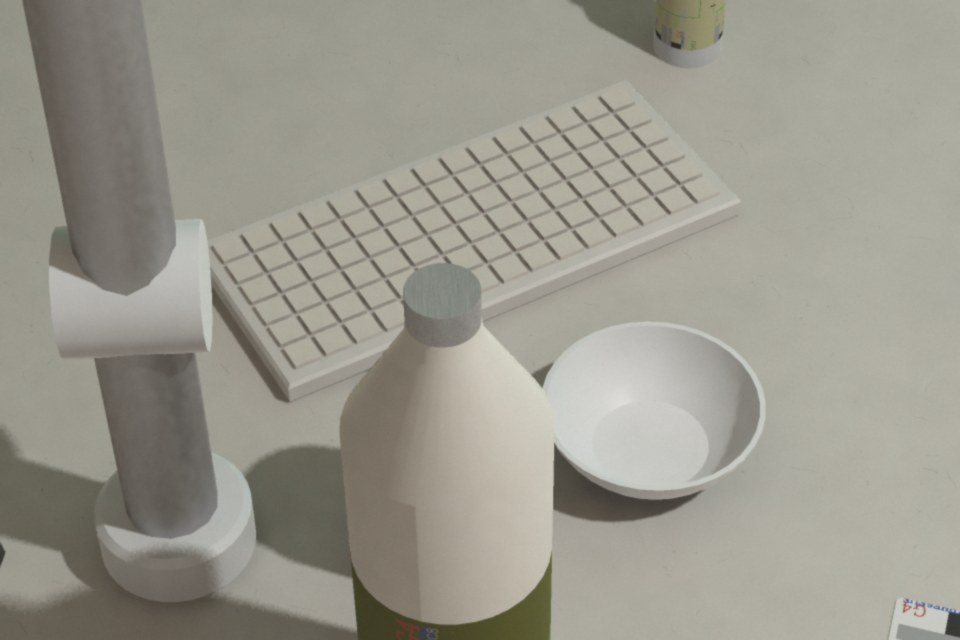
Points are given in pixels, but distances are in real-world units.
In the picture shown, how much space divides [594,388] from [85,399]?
0.931ft

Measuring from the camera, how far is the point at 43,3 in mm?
858

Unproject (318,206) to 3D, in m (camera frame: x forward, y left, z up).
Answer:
(1.287, 0.096, 0.068)

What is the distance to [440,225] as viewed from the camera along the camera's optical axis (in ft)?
4.18

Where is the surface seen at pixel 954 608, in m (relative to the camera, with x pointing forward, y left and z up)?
(1.101, -0.242, -0.147)

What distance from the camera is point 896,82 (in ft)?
4.54

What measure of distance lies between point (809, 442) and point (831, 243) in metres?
0.16

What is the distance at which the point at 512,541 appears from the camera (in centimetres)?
88.3

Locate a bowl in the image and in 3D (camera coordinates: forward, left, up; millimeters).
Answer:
(654, 409), at (1191, -96, -49)

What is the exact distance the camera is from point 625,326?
3.896 feet

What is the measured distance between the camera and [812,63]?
55.08 inches

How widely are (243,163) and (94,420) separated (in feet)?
0.72

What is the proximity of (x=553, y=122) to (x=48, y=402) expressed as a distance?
0.36 meters

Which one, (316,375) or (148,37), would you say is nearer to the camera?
(316,375)

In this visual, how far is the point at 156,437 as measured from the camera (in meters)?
1.04

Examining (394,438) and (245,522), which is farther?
(245,522)

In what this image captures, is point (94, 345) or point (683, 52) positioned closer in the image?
point (94, 345)

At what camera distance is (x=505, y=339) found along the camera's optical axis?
4.049ft
